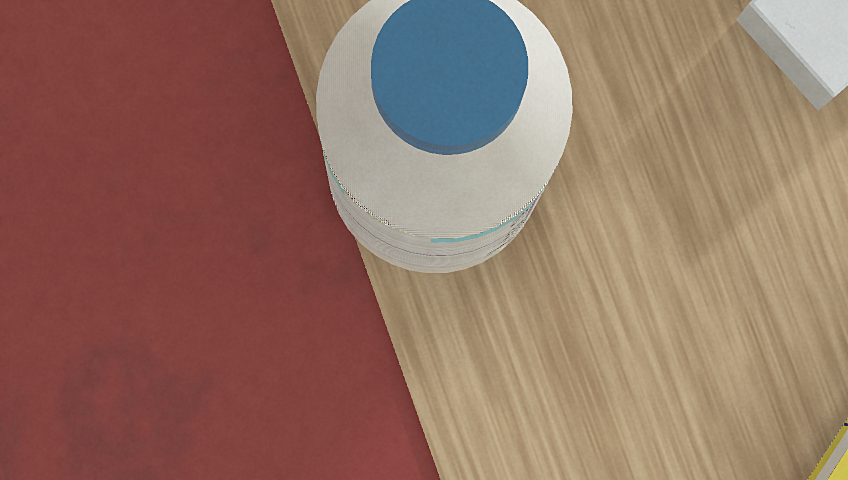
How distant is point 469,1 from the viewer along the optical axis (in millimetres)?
444

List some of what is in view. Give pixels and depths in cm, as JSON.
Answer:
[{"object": "bottle", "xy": [441, 127], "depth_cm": 44.1}]

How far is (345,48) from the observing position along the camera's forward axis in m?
0.478

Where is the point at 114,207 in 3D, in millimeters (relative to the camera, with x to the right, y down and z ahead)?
(-77, -8, 583)

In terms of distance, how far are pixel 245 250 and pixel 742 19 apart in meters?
0.137

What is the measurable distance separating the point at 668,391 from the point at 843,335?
4.6cm

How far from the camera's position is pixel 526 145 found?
0.470 m

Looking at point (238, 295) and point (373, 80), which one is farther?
point (238, 295)

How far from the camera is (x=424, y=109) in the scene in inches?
17.37

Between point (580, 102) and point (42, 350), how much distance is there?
148 mm

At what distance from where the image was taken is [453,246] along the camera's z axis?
51.4 centimetres

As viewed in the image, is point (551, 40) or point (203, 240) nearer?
point (551, 40)

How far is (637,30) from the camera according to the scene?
588 millimetres

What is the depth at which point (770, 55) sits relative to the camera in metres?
0.585

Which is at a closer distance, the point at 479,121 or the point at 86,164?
the point at 479,121

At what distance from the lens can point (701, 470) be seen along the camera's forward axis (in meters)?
0.577

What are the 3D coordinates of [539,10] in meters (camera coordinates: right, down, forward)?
(0.029, -0.058, 0.588)

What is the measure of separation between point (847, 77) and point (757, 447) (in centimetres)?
9.4
